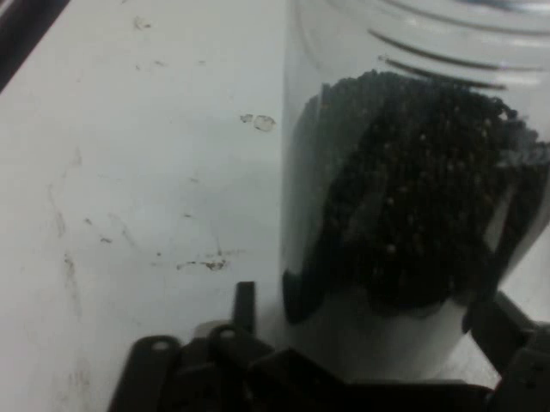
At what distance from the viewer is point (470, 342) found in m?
0.214

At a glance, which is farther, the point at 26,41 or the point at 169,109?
the point at 26,41

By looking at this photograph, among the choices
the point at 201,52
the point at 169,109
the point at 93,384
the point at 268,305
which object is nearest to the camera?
the point at 93,384

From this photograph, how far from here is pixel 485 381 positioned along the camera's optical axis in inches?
8.07

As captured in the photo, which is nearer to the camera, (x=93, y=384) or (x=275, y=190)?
(x=93, y=384)

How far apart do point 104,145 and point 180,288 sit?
0.100 meters

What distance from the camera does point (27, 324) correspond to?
8.58 inches

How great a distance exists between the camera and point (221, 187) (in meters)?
0.264

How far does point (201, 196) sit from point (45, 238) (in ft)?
0.245

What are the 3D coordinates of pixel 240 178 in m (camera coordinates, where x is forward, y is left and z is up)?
(0.268, 0.018, 0.014)

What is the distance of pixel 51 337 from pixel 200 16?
23.3 centimetres

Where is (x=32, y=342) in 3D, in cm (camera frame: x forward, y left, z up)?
(21.3, 9.9, -5.6)

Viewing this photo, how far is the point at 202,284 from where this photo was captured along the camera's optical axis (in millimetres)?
230

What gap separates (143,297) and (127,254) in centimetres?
2.4

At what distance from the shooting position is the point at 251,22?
0.350 meters

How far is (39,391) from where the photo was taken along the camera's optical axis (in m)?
0.201

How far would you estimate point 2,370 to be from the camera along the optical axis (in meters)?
0.206

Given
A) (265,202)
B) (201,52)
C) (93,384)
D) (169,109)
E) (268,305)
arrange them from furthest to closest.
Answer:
(201,52)
(169,109)
(265,202)
(268,305)
(93,384)

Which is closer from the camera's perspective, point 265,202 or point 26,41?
point 265,202

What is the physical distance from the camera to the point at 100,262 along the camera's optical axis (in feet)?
0.776

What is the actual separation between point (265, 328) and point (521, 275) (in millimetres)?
117

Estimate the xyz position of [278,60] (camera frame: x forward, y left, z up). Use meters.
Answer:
(0.326, -0.002, 0.091)

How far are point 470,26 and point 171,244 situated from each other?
9.80 inches
